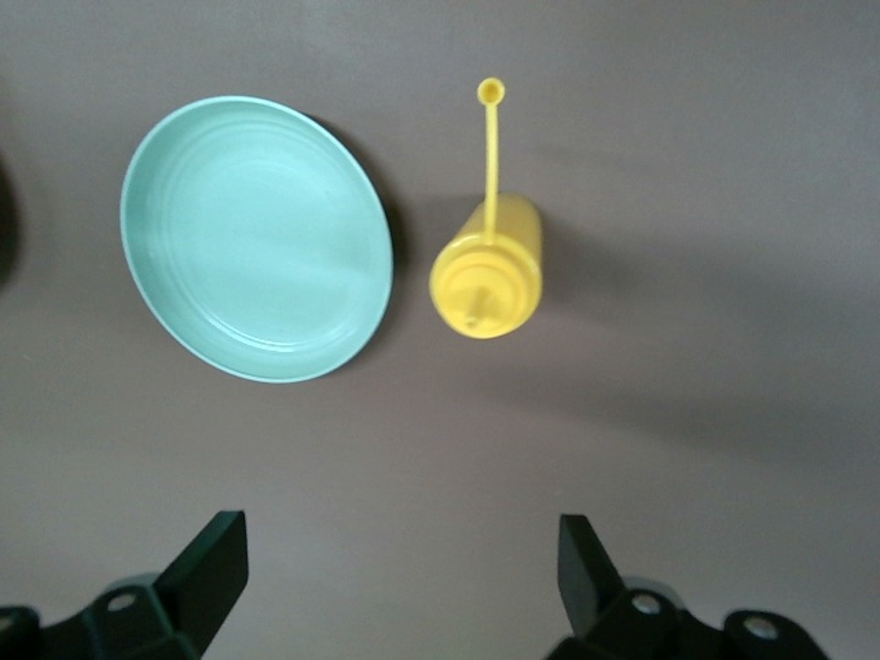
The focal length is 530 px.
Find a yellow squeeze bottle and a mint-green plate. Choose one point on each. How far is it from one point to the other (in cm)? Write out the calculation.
Yellow squeeze bottle: pixel (487, 271), depth ≈ 21.4 cm
Mint-green plate: pixel (257, 241), depth ≈ 38.5 cm
Offset in the image plane ≈ 15.8 cm
Depth offset = 38.5 − 21.4 = 17.1 cm
Total distance = √(offset in the image plane² + depth offset²) = √(15.8² + 17.1²) = 23.3 cm
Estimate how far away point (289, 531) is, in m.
0.490
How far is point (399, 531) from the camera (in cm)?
46.7
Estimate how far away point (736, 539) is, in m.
0.413
